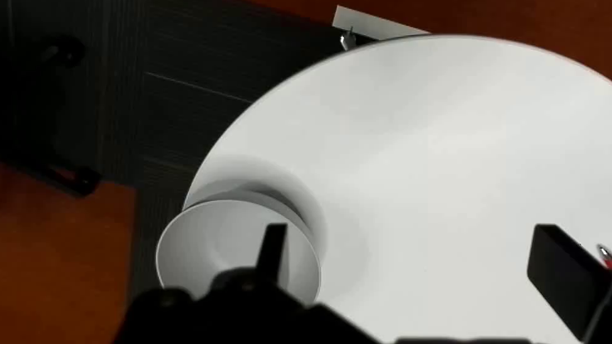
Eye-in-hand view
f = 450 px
Give the depth of the spot at 458,5 relative to the camera. Measure in inches. A rough figure will do. Write numbers in words. Answer: Forty-two inches.
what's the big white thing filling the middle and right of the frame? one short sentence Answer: It's a round white surface, like a tabletop.
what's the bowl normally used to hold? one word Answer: Food
Tell me how far into the scene the bowl at 222,232 sits, measured from the camera. Measure in inches. A rough figure will do. Write numbers in words. Answer: Twenty-one inches.
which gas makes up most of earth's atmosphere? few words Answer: Nitrogen, about 78%
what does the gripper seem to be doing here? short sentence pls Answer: It seems to be picking up or placing a bowl near the edge of the white surface.
